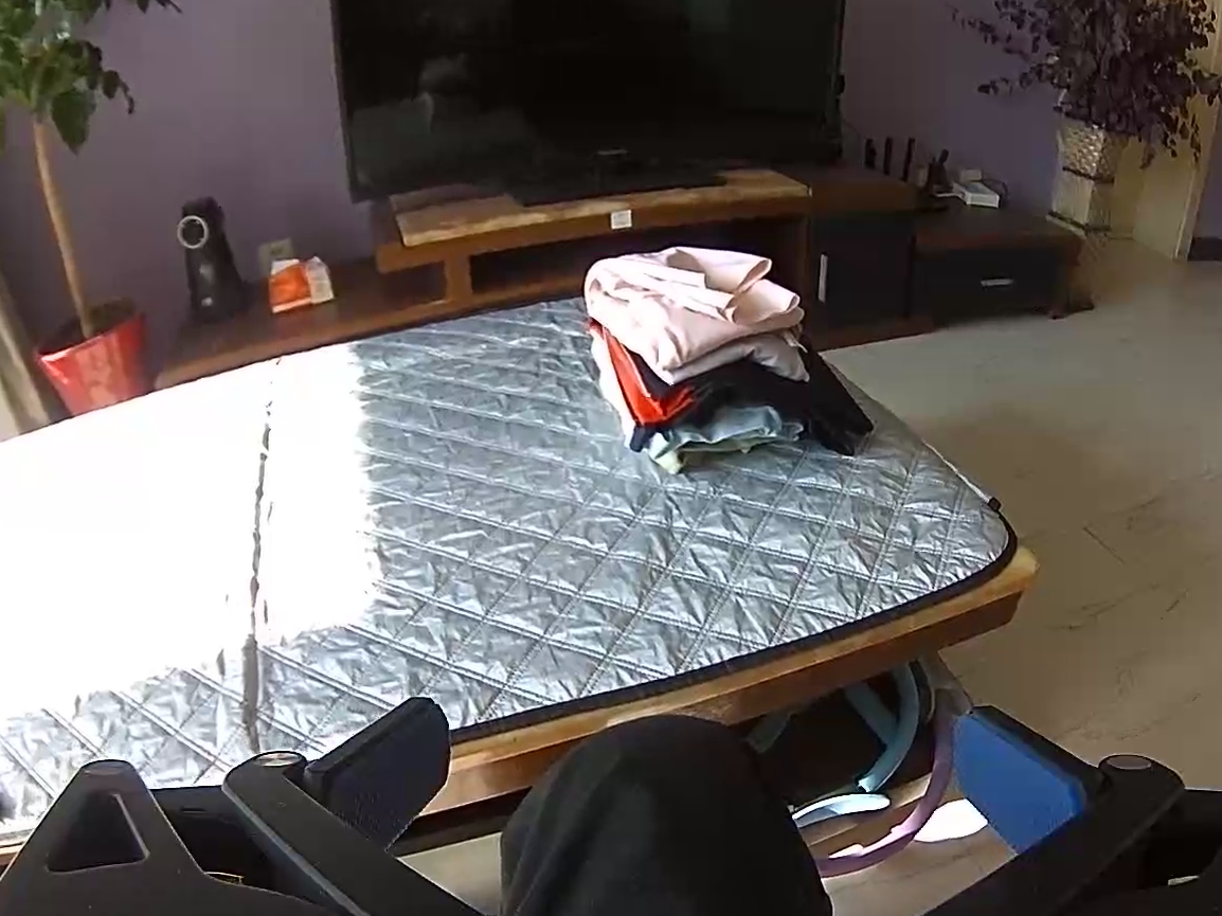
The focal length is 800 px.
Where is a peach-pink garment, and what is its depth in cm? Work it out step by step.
Location: (677, 305)
Endpoints: (605, 327), (771, 266)
Span in pixels = sqrt((771 - 605)^2 + (327 - 266)^2) = 177 px
Real span ≈ 15.9 cm
Distance from the camera = focal length * real span / span in pixels = 800 * 15.9 / 177 = 71.9 cm
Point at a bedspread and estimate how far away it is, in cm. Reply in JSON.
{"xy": [200, 577], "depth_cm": 59.1}
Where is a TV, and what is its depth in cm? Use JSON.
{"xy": [564, 32], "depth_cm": 128.1}
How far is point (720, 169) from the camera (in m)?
1.597
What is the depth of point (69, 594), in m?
0.560
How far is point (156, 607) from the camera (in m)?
0.559
